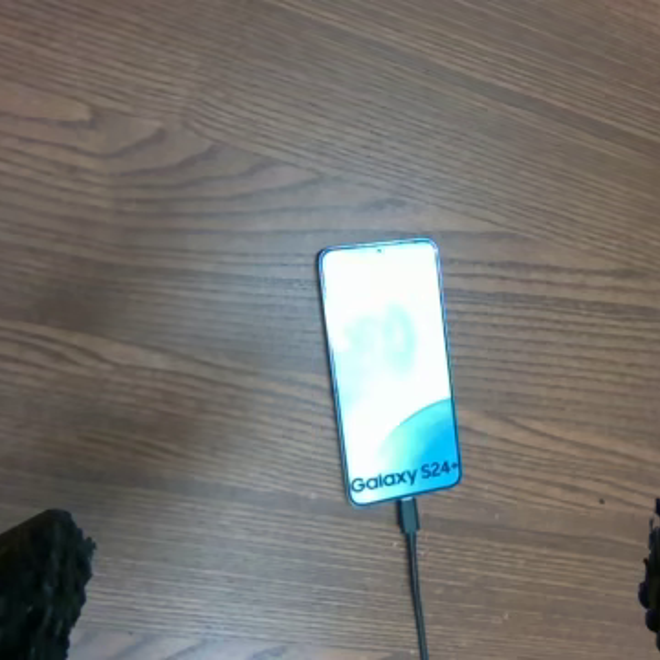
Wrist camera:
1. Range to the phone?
360 mm
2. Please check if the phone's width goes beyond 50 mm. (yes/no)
yes
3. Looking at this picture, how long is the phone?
155 mm
